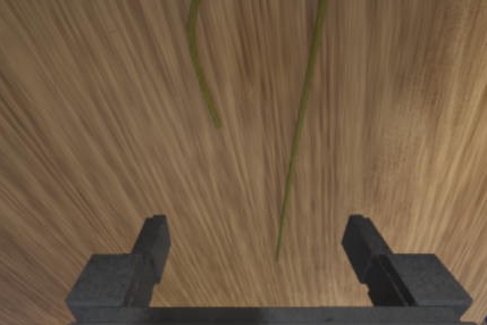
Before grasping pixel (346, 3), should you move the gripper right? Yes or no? yes
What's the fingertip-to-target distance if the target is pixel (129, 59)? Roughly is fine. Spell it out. fourteen centimetres
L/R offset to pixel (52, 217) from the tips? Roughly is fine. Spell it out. twenty centimetres to the left
